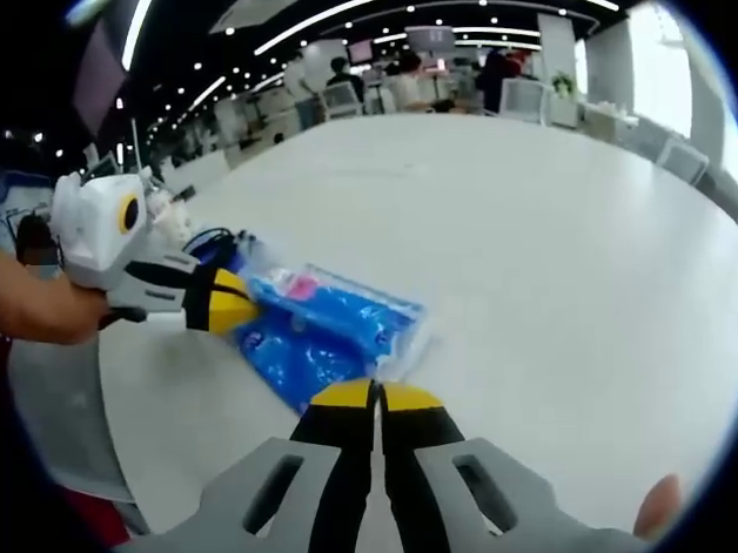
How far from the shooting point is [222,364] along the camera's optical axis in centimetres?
18.1

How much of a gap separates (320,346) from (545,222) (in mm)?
264

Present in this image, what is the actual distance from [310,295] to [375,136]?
23.14 inches

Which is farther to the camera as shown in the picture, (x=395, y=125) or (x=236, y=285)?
(x=395, y=125)

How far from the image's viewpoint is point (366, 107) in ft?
8.918

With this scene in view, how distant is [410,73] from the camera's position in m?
1.783

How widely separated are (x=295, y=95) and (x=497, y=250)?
12.256 ft

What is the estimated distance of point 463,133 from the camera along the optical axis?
0.521m

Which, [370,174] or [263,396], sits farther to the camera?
[370,174]

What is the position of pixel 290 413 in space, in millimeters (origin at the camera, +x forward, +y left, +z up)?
(143, 53, -92)

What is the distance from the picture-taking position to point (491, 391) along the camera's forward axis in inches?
5.04

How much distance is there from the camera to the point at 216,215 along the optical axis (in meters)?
0.446

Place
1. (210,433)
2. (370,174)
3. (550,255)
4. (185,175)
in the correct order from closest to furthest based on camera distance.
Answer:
(210,433), (550,255), (370,174), (185,175)

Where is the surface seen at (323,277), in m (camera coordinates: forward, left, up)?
(0.228, 0.042, -0.001)

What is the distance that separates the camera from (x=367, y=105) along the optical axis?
9.610ft

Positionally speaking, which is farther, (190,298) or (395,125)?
(395,125)

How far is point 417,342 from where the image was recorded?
152 mm

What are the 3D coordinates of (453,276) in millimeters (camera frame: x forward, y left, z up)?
(202, -71, 0)

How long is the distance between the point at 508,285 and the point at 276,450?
193 mm

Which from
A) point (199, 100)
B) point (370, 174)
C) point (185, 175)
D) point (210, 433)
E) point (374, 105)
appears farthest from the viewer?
point (199, 100)

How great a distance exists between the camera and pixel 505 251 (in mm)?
209

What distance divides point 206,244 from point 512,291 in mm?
382

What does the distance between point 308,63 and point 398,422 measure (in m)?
3.781
